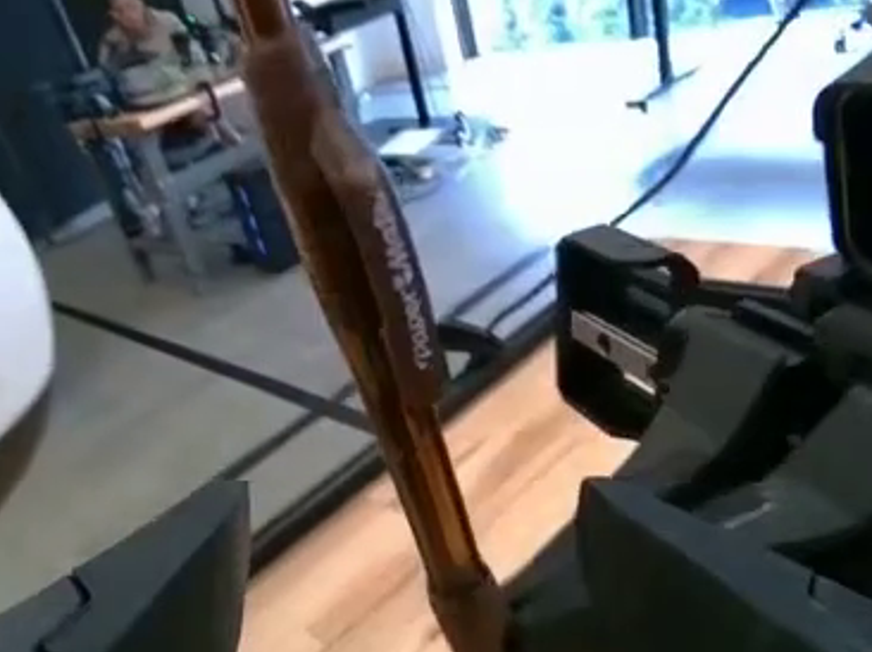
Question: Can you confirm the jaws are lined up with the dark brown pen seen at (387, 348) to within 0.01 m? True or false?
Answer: false

